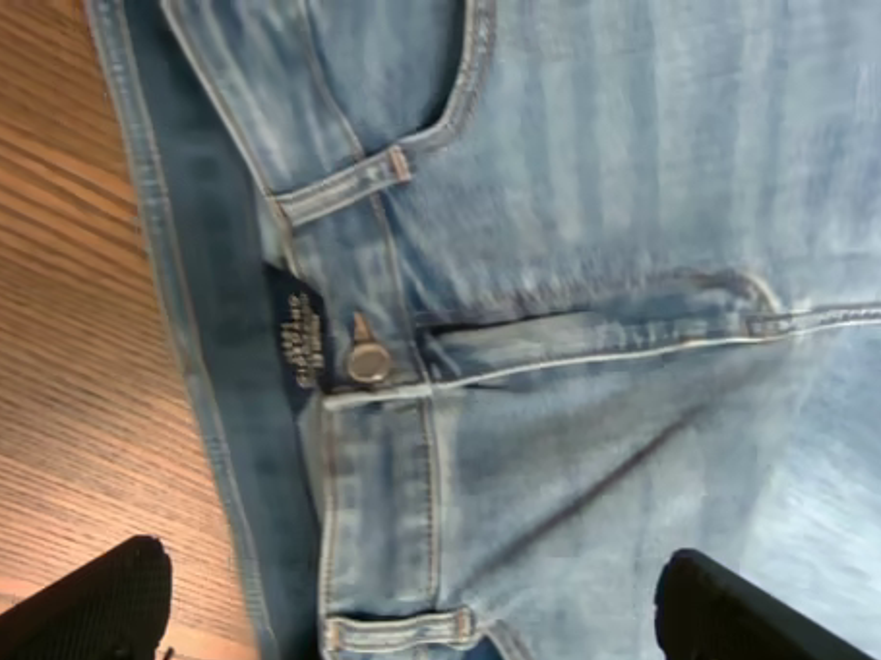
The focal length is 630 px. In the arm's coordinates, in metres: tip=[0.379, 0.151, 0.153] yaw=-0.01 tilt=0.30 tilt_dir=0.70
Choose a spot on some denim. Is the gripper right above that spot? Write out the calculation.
Denim: at (645, 206)
Going straight down, the gripper lands at: (323, 335)
Gap right in the picture ≈ 0.126 m
Gap up in the picture ≈ 0.048 m
Picture right, in the arm's axes = (cos(yaw), sin(yaw)) = (cos(-0.01), sin(-0.01)) = (1.000, -0.010)
Picture up, in the arm's axes = (-sin(yaw), cos(yaw)) = (0.010, 1.000)
Move = gap right × picture right + gap up × picture up = 0.126 × (1.000, -0.010) + 0.048 × (0.010, 1.000) = (0.126, 0.047) m
Goal = tip + move = (0.379, 0.151) + (0.126, 0.047) = (0.505, 0.198) m
Length of the move = √(0.126² + 0.047²) = 0.134 m
Lined up (within 0.02 m)? 0.134 ≥ 0.02, so no
